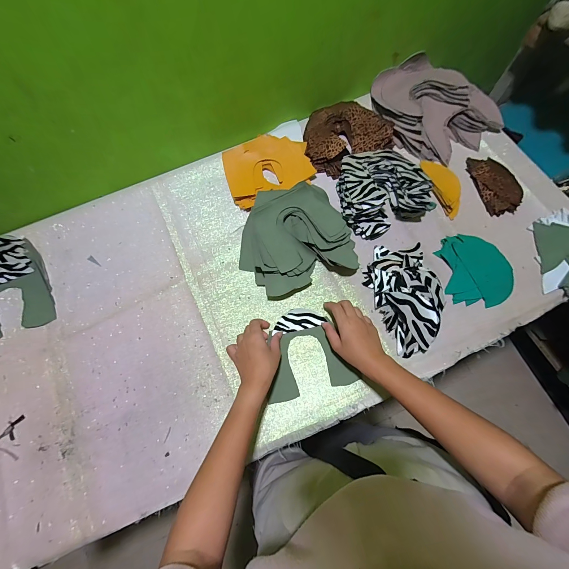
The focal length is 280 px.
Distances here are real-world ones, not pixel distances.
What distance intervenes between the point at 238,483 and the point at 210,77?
2.131 feet

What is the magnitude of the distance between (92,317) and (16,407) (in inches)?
7.19

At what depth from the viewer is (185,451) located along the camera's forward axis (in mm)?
453

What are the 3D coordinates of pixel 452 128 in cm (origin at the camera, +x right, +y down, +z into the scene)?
(37.8, -35.0, 63.0)

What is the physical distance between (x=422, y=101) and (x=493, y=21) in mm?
317

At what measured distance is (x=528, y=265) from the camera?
1.726 feet

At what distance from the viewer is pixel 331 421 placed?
45.8 cm

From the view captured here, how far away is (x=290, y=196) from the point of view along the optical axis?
54.2cm

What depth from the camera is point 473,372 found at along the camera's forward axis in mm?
1092

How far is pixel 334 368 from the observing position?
0.488 metres

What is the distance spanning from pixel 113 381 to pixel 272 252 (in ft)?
1.189

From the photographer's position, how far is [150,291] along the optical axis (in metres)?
0.548

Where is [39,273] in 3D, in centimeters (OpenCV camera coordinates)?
(-49.5, -2.3, 56.7)

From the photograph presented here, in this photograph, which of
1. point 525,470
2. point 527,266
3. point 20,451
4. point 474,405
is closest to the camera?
point 525,470

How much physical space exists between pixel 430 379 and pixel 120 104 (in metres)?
0.703

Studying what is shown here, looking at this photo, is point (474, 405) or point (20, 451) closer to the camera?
point (20, 451)

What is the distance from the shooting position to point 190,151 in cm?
62.5

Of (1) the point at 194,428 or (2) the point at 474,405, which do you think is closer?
(1) the point at 194,428

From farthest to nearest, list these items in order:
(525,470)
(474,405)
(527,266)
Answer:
(474,405), (527,266), (525,470)

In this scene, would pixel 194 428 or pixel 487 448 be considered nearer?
pixel 487 448

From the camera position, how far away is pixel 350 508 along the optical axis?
0.243 meters

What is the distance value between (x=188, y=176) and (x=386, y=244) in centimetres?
46.0

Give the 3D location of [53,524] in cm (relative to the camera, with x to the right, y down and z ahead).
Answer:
(-34.9, 36.3, 42.3)
